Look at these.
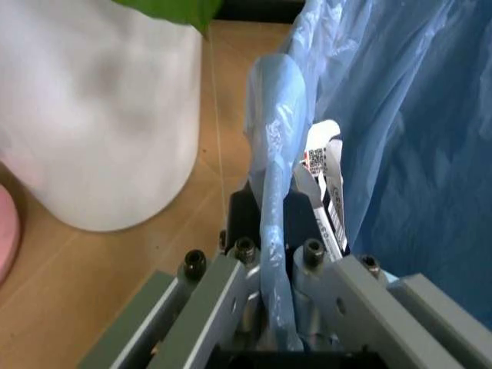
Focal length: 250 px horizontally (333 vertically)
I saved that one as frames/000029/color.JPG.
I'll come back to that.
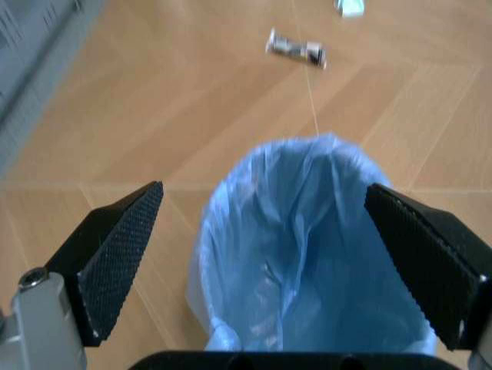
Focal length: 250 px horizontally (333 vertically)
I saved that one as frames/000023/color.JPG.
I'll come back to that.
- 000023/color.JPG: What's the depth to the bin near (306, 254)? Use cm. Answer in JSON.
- {"estimate_cm": 41.9}
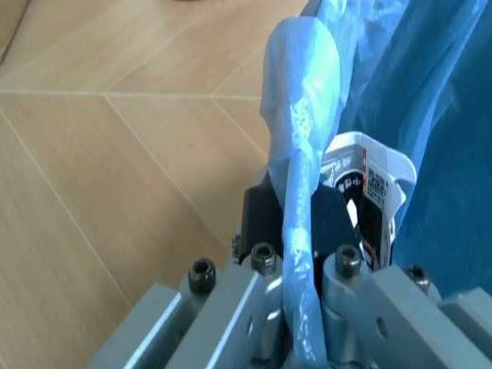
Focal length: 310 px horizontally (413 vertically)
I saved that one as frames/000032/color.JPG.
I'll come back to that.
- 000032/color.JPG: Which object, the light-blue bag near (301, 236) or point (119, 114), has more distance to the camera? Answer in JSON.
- {"estimate": "point (119, 114)"}
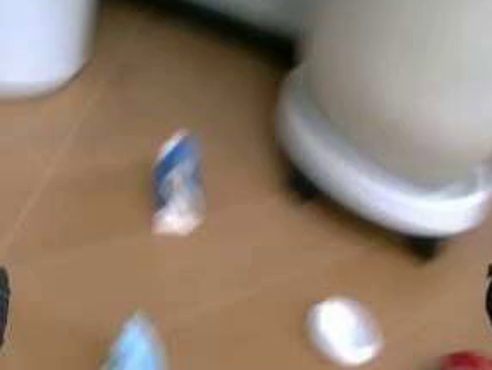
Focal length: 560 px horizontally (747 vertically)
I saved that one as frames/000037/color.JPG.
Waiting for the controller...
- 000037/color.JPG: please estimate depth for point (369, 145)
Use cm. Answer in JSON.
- {"estimate_cm": 91.0}
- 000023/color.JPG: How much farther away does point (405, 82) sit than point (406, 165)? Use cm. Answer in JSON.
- {"estimate_cm": 15.8}
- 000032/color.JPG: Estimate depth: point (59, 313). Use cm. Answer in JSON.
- {"estimate_cm": 43.2}
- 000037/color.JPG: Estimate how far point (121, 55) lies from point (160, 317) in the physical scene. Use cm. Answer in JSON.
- {"estimate_cm": 59.1}
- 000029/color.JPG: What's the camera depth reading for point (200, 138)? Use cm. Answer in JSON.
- {"estimate_cm": 58.9}
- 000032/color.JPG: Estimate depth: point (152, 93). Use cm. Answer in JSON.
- {"estimate_cm": 58.2}
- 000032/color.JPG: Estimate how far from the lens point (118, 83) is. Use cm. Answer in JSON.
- {"estimate_cm": 58.7}
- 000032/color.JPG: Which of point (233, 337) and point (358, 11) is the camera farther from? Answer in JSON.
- {"estimate": "point (358, 11)"}
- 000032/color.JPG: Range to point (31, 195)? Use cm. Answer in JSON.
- {"estimate_cm": 49.6}
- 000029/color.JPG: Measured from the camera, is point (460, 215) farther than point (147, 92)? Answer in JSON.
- {"estimate": false}
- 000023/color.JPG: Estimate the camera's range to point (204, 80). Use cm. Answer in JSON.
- {"estimate_cm": 78.6}
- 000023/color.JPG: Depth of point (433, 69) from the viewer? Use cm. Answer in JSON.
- {"estimate_cm": 81.6}
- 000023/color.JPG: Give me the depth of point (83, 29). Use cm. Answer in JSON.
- {"estimate_cm": 93.5}
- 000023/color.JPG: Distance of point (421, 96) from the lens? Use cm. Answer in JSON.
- {"estimate_cm": 75.4}
